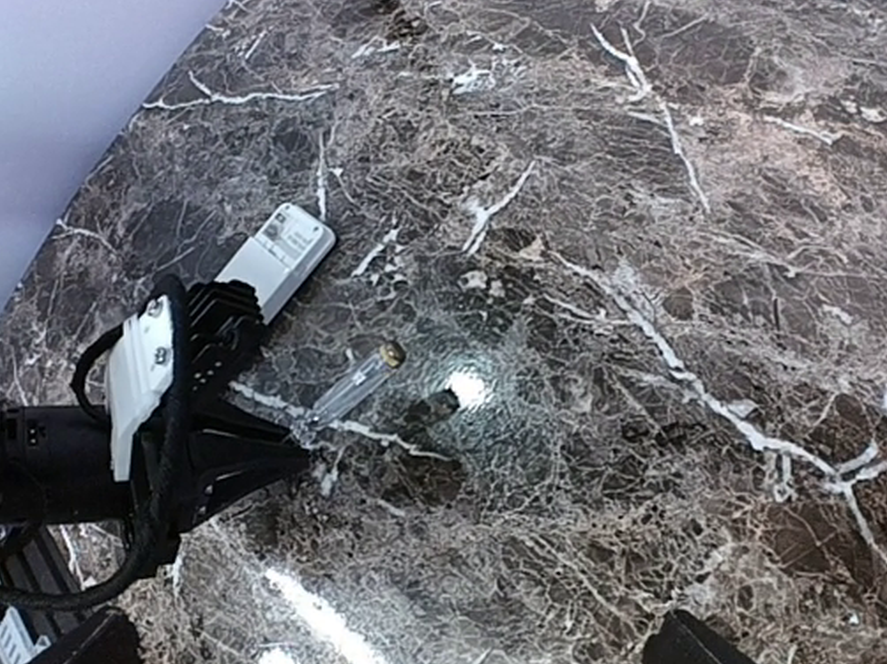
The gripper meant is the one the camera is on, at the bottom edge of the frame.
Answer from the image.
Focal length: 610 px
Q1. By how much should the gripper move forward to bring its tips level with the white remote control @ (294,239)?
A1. 0.314 m

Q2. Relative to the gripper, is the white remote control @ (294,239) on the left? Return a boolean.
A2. True

